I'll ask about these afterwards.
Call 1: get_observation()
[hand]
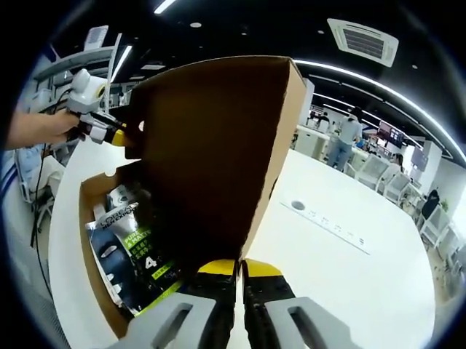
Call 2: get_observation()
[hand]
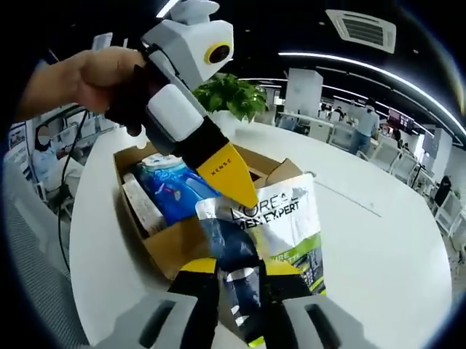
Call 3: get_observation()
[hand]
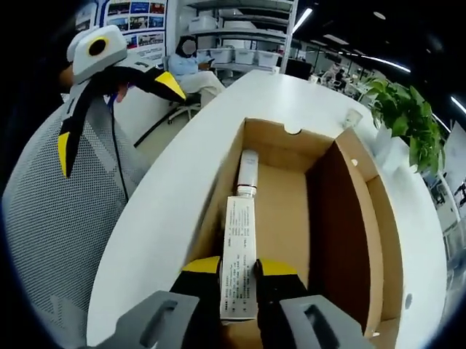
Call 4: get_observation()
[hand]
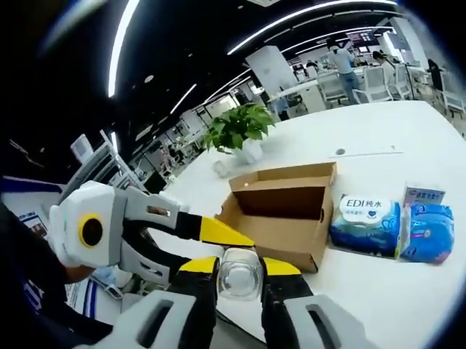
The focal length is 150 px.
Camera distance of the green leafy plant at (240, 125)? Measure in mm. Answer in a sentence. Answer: The distance between the lens and the green leafy plant at (240, 125) is 681 mm.
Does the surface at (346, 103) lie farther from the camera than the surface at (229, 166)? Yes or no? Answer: yes
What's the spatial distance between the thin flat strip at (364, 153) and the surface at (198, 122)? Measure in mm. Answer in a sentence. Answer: The segment joining the thin flat strip at (364, 153) and the surface at (198, 122) has a length of 6176 mm.
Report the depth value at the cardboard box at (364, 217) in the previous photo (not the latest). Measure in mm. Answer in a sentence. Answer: The scene depth at the cardboard box at (364, 217) in the previous photo (not the latest) is 122 mm.
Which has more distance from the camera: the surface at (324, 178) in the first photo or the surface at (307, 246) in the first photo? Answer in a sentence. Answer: For the surface at (307, 246) in the first photo versus the surface at (324, 178) in the first photo, the deeper object is the surface at (324, 178) in the first photo.
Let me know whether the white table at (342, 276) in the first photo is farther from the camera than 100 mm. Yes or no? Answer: yes
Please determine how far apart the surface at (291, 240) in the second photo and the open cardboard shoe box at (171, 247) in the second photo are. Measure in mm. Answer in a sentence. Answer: A straight line from the surface at (291, 240) in the second photo to the open cardboard shoe box at (171, 247) in the second photo would be 102 mm long.
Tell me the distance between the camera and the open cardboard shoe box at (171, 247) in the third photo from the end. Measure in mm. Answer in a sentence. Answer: The open cardboard shoe box at (171, 247) in the third photo from the end has a depth from the camera of 114 mm.
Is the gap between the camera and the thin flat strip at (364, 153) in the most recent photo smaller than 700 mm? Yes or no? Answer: yes
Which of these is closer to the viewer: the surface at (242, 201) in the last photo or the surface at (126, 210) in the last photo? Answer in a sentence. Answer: For the surface at (242, 201) in the last photo versus the surface at (126, 210) in the last photo, closer to the camera is the surface at (126, 210) in the last photo.
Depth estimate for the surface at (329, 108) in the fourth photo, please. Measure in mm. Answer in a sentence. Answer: The surface at (329, 108) in the fourth photo has a depth from the camera of 2443 mm.
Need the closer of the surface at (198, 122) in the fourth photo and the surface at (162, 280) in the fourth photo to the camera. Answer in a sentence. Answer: Between the surface at (198, 122) in the fourth photo and the surface at (162, 280) in the fourth photo, the one that comes first in depth is the surface at (162, 280) in the fourth photo.
